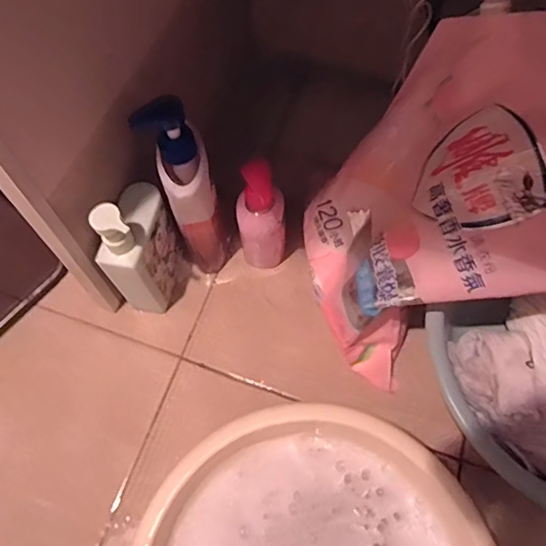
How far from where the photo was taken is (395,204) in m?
0.54

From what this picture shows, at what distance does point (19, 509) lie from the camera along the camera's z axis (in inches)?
22.23

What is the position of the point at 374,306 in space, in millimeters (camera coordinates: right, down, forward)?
(98, 30, 504)

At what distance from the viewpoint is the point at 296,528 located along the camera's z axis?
0.49 m

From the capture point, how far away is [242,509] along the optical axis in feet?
1.63

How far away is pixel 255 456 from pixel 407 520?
0.15 m

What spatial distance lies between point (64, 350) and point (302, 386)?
11.39 inches

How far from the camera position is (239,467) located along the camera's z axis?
0.51 m

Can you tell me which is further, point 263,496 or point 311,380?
point 311,380

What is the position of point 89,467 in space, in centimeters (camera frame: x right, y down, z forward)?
(-20.5, 21.2, 59.5)

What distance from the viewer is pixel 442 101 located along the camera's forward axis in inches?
19.80

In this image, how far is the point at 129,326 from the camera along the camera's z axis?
0.64 m

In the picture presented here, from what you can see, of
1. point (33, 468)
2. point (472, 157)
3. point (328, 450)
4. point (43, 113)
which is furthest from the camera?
point (33, 468)

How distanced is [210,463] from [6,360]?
11.58 inches

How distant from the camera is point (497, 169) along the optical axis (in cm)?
44.6

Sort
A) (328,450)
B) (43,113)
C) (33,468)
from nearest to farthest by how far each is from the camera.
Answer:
(43,113), (328,450), (33,468)

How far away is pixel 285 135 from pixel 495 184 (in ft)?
1.41

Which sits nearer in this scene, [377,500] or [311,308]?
[377,500]

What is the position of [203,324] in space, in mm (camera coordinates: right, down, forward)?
(-85, 59, 637)

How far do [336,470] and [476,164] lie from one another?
0.31 m

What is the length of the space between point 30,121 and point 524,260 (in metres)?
0.42

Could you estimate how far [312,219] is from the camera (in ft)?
1.97

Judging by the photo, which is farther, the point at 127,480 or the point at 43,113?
the point at 127,480
